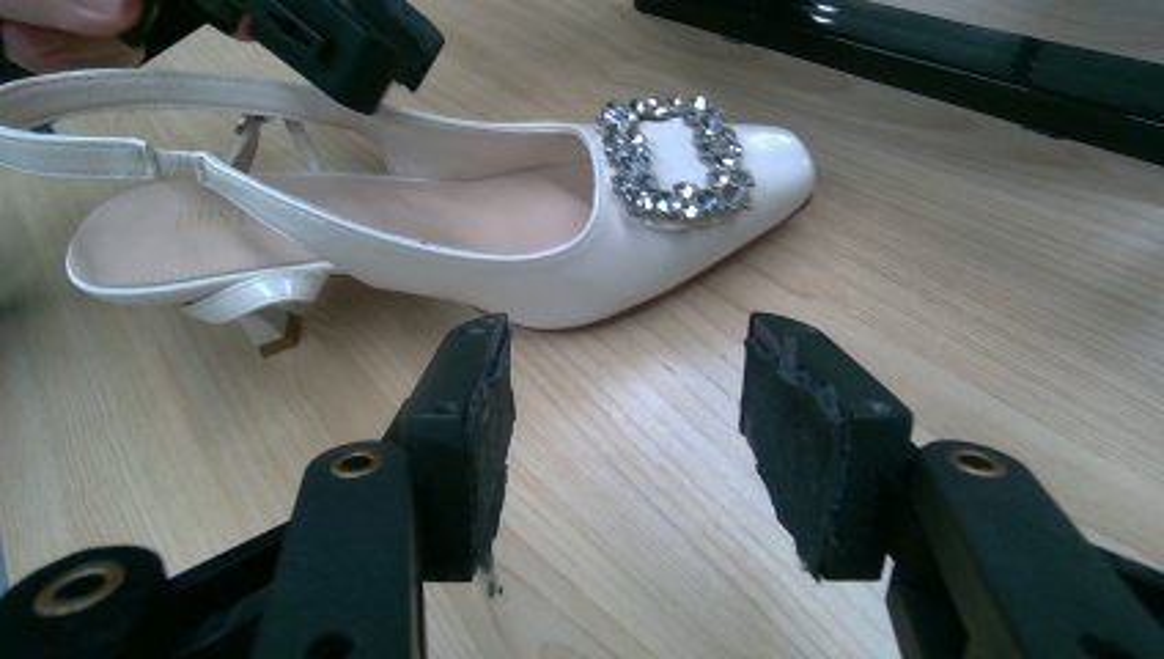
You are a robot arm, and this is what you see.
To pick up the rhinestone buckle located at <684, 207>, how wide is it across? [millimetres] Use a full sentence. The width of the rhinestone buckle located at <684, 207> is 40 millimetres.
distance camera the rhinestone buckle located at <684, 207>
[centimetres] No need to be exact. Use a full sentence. The camera is separated from the rhinestone buckle located at <684, 207> by 17 centimetres.
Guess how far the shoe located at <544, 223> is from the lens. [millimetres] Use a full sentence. The camera is separated from the shoe located at <544, 223> by 208 millimetres.
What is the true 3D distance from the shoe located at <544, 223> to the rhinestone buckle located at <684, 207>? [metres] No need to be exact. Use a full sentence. The straight-line distance between the shoe located at <544, 223> and the rhinestone buckle located at <684, 207> is 0.06 metres.
